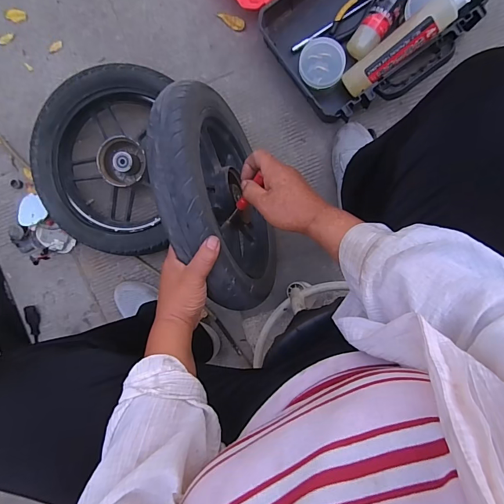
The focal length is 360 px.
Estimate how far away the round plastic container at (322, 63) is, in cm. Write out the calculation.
Opposite edges: (321, 36), (321, 90)
Actual size ≈ 10.3 cm
Size in pixels = 90 - 36 = 54 px
Depth = focal length · actual size / size in pixels = 360 · 10.3 / 54 = 68.7 cm
